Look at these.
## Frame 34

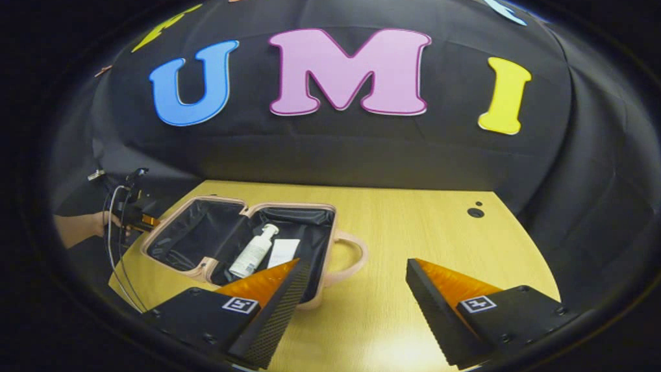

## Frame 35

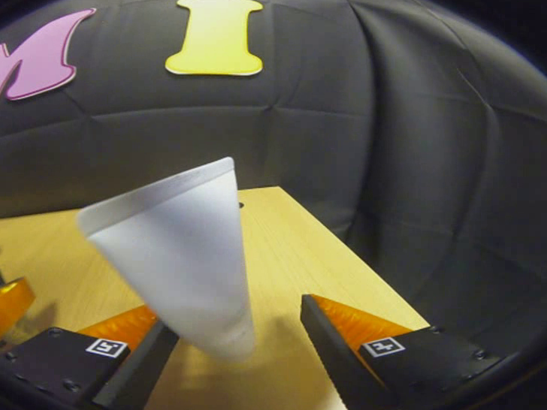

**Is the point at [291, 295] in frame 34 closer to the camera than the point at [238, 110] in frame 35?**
Yep

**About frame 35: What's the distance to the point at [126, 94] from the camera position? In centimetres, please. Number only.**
27.2

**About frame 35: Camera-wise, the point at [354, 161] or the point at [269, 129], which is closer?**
point at [269, 129]

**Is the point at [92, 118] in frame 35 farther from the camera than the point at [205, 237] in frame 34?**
Nope

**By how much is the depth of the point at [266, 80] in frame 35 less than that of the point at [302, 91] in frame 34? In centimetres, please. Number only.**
7.9

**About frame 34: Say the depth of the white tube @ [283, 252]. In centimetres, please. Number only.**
39.4

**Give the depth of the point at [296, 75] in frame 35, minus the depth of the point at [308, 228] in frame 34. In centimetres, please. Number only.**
-9.8

